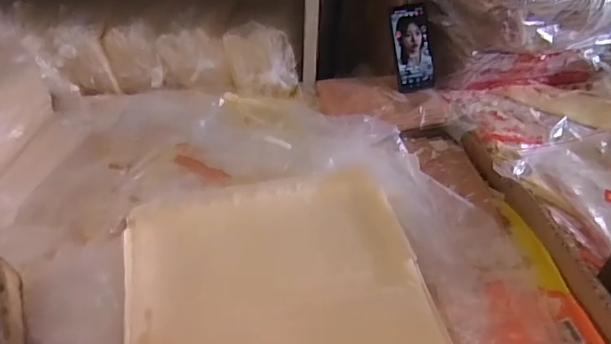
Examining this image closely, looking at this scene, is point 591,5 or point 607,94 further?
point 607,94

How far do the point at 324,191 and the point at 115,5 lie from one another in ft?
1.81

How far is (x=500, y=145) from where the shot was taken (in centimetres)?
77.0

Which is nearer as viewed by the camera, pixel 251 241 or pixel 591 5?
pixel 251 241

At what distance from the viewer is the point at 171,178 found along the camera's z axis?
734 mm

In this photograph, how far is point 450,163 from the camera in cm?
79.0

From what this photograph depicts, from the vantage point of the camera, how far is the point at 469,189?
73.5cm

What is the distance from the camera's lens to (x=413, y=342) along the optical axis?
496 millimetres

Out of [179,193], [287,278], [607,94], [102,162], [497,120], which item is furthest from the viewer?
[607,94]

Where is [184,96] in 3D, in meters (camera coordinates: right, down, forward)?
(-0.215, -0.135, 0.897)

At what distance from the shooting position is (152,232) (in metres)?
0.62

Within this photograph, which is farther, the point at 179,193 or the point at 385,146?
the point at 385,146

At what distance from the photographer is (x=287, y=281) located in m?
0.58

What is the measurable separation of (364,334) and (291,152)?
0.30 m

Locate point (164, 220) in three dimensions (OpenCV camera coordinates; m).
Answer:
(-0.181, 0.065, 0.636)

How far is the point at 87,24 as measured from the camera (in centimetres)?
88.8

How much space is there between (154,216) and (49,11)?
0.47m

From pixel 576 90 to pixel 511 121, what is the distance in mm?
234

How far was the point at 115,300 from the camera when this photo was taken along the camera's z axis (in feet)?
1.78

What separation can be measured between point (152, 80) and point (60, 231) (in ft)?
1.19

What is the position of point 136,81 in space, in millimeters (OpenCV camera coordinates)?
(-310, -166, 932)

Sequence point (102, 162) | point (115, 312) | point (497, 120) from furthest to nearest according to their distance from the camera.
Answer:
point (497, 120) → point (102, 162) → point (115, 312)

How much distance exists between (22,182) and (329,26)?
88.0cm
